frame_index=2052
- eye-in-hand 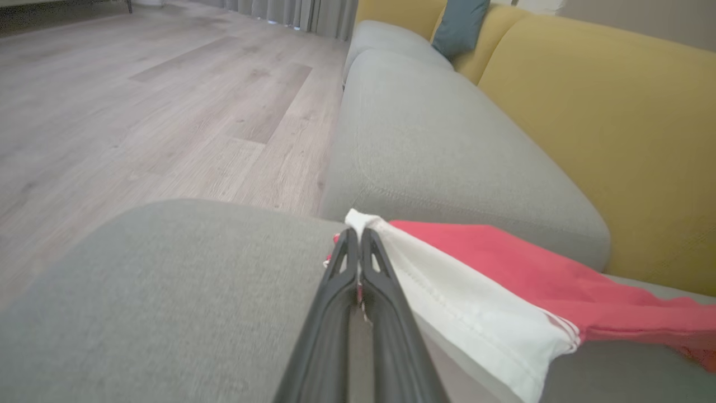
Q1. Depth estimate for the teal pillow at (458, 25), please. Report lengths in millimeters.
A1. 1443 mm.

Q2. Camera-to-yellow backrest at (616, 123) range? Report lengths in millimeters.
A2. 610 mm.

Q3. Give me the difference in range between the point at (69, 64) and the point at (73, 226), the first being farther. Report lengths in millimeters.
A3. 583 mm.

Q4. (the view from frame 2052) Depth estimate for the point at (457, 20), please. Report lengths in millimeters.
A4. 1452 mm.

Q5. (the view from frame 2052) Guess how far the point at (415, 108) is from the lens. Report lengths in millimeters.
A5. 670 mm.

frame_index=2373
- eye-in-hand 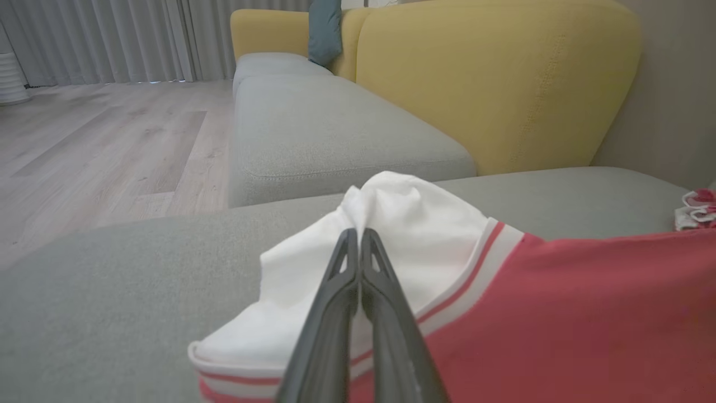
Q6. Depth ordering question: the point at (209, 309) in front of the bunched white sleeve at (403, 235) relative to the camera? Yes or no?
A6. No.

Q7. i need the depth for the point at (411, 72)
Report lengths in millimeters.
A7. 951 mm.

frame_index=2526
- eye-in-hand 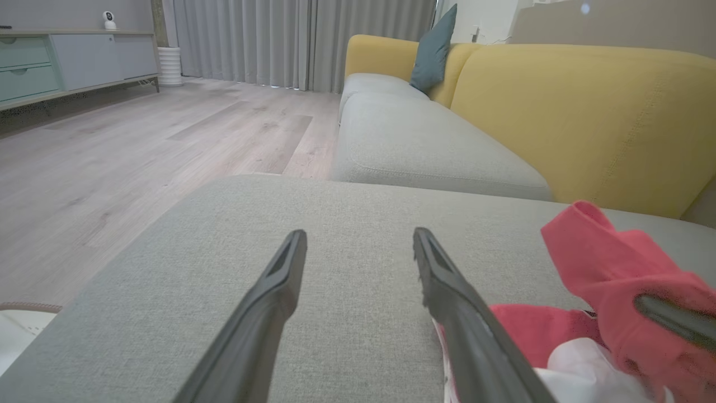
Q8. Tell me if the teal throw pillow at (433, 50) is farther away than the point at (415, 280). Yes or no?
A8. Yes.

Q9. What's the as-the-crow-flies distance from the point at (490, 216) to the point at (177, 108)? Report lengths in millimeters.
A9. 2512 mm.

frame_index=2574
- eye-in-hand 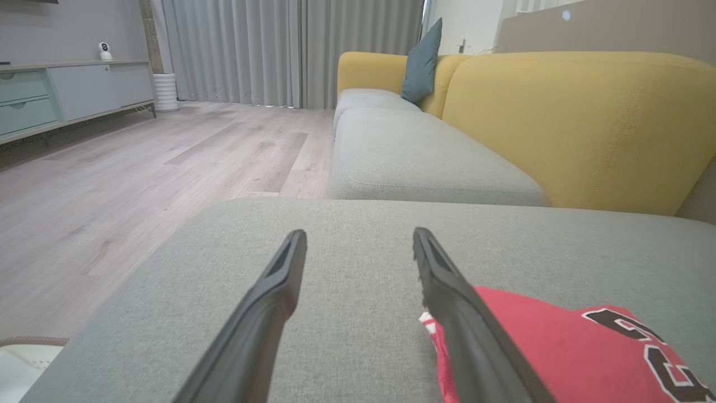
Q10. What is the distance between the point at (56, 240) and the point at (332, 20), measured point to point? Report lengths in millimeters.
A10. 3410 mm.

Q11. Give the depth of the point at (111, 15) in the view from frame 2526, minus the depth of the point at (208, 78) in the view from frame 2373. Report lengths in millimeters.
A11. -905 mm.

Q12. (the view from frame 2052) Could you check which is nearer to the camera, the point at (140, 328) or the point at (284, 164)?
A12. The point at (140, 328).

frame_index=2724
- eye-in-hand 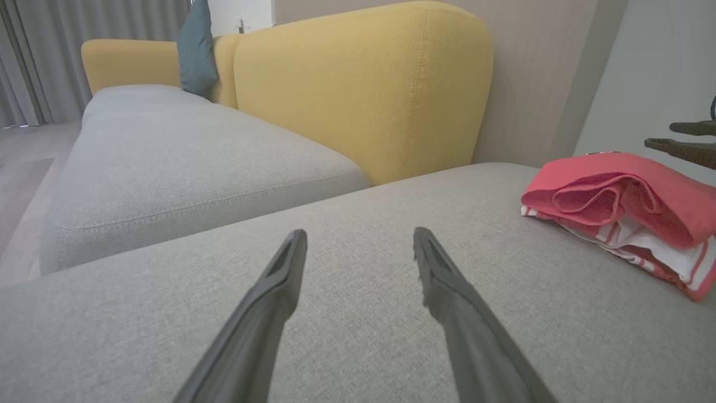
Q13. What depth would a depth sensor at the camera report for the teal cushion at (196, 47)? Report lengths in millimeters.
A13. 1405 mm.

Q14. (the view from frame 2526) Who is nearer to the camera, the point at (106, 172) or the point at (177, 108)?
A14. The point at (106, 172).

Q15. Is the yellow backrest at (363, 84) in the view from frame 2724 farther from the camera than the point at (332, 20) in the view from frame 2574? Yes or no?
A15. No.

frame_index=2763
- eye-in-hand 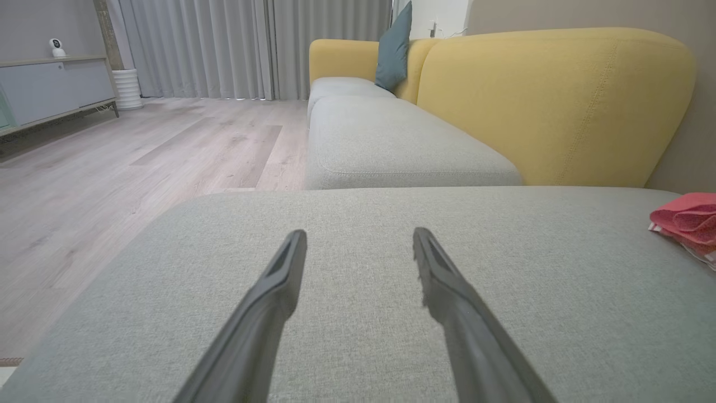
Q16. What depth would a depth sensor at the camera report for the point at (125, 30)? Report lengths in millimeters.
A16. 2918 mm.

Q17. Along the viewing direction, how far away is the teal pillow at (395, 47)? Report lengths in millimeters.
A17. 1741 mm.

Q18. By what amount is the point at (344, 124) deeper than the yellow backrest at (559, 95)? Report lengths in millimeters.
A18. 259 mm.

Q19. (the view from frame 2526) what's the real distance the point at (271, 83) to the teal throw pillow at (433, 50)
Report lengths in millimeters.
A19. 2468 mm.

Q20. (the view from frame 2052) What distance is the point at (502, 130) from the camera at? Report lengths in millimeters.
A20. 728 mm.

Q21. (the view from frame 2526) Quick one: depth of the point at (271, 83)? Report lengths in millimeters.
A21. 3510 mm.

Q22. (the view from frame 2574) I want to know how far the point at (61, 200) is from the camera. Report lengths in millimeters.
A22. 1137 mm.

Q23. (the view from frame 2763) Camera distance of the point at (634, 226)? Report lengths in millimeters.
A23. 380 mm.

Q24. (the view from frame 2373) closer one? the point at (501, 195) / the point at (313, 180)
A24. The point at (501, 195).

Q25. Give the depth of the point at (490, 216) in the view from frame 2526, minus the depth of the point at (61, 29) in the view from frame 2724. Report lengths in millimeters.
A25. -1801 mm.

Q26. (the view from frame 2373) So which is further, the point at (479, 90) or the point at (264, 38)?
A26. The point at (264, 38).

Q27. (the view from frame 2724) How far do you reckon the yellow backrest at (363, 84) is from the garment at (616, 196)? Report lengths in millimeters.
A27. 532 mm.

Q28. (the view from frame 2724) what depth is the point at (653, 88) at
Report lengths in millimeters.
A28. 655 mm.

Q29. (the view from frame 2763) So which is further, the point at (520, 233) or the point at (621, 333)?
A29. The point at (520, 233).

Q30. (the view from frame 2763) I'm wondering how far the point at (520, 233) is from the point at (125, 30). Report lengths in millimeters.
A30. 4351 mm.

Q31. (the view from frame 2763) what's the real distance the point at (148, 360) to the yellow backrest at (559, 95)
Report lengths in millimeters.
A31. 887 mm.

